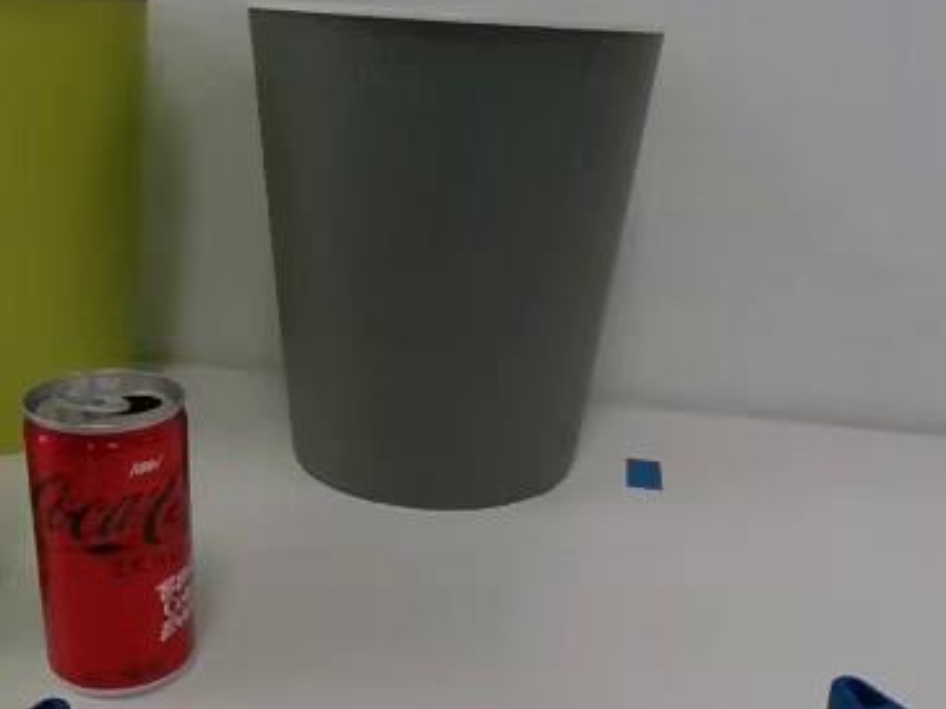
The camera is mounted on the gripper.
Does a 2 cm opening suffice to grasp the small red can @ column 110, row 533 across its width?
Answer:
no
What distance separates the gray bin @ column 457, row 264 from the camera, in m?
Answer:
around 0.458 m
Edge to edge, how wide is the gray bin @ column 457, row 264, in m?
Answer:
around 0.170 m
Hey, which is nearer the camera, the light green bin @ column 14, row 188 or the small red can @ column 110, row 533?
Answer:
the small red can
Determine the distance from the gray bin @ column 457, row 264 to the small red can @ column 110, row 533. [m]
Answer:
around 0.201 m
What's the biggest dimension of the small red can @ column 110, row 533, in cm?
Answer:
around 11.2 cm
